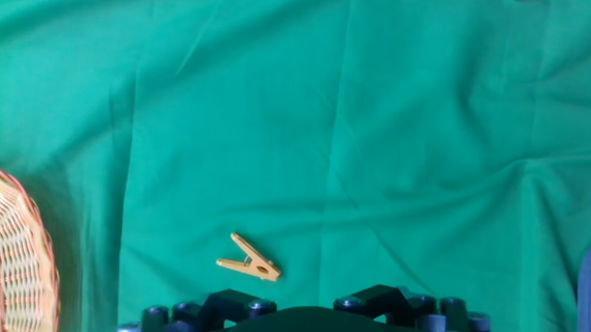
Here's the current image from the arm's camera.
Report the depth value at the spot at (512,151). about 41.6 centimetres
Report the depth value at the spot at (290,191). about 42.6 centimetres
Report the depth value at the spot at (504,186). about 41.7 centimetres
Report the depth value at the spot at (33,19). about 42.5 centimetres
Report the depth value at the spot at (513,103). about 41.6 centimetres
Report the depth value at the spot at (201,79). about 42.5 centimetres
